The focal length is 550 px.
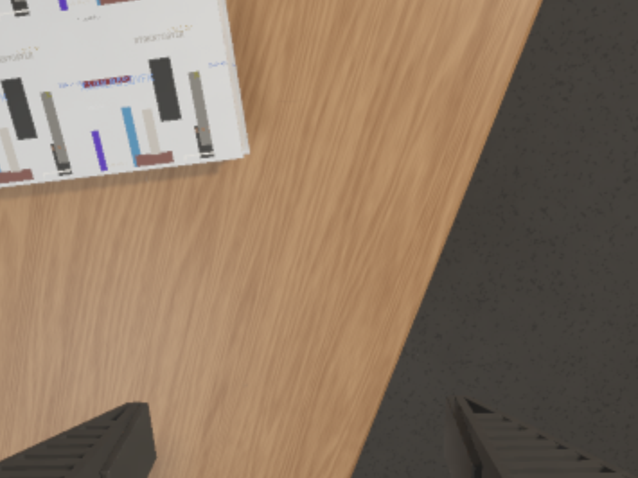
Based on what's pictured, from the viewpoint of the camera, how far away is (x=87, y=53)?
233 millimetres

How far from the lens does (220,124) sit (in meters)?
0.238

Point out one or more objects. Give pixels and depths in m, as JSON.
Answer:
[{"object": "book", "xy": [69, 26], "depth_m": 0.231}]

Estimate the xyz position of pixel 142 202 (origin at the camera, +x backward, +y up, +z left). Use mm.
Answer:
(-267, 17, 84)

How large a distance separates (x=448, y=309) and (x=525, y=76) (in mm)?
402

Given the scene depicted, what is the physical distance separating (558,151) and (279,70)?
2.537 ft

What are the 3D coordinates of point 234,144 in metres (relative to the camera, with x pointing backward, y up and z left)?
(-0.240, 0.040, 0.036)

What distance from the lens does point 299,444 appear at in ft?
0.979

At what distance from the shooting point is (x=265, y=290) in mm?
276

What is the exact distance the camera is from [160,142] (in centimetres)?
24.1

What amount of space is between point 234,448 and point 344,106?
191mm

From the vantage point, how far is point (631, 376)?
1.001 meters

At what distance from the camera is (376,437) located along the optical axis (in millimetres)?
1057

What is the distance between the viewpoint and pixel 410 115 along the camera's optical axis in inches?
9.92
